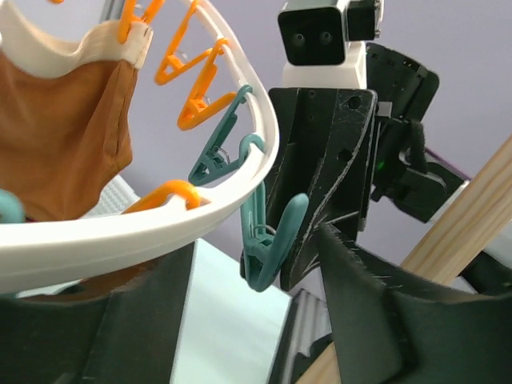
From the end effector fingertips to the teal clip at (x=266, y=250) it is 0.9 centimetres.
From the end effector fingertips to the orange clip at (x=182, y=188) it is 5.9 centimetres.
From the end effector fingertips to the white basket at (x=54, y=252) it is 9.4 centimetres.
